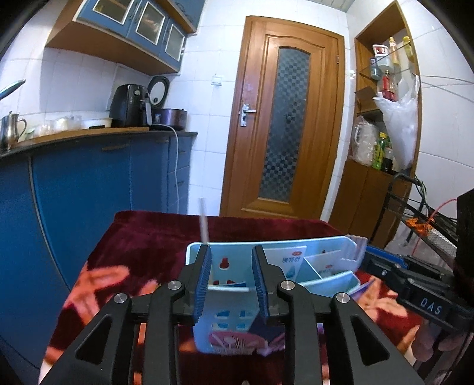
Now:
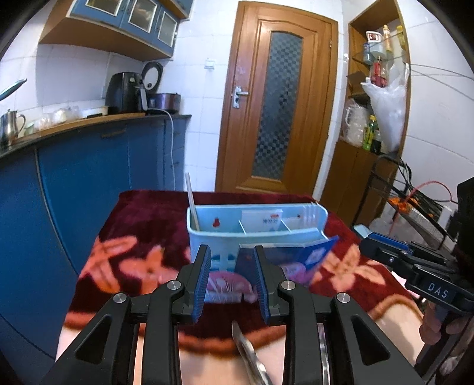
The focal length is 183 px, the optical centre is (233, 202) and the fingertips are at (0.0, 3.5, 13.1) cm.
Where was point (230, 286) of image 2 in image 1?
[241, 343]
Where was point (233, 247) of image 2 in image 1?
[246, 303]
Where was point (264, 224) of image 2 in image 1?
[284, 263]
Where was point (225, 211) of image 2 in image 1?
[236, 249]
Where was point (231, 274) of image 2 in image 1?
[243, 334]
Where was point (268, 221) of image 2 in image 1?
[288, 259]
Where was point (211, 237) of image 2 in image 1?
[221, 292]
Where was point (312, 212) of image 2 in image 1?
[339, 246]
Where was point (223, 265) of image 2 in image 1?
[233, 321]
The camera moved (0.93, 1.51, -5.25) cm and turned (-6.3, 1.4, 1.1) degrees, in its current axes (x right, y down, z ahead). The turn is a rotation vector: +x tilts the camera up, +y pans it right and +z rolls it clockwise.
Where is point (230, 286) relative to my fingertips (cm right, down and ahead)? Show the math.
Match in image 1: (241, 343)
Lens distortion: too large to triangulate
Depth by eye ≈ 19.4 cm
Right of the camera ≈ -0.3 cm
Down from the camera ≈ 9.6 cm
From the fingertips = (right, down, depth) − fingertips = (-0.3, 9.6, 19.4) − (0.0, 3.5, 13.1) = (-0.3, 6.1, 6.3) cm
Between the fingers? no
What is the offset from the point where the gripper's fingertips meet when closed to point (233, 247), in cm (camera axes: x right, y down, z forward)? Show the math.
Match in image 1: (246, 303)
Lens distortion: too large to triangulate
Depth by eye ≈ 17.9 cm
Right of the camera = (x − centre x) × depth / focal length = (233 − 233) × 17.9 / 183 = 0.0 cm
Down from the camera = (y − centre y) × depth / focal length = (247 − 202) × 17.9 / 183 = 4.4 cm
From the fingertips = (right, down, depth) − fingertips = (0.0, 4.4, 17.9) − (0.0, 3.5, 13.1) = (0.0, 0.9, 4.8) cm
Between the fingers? no
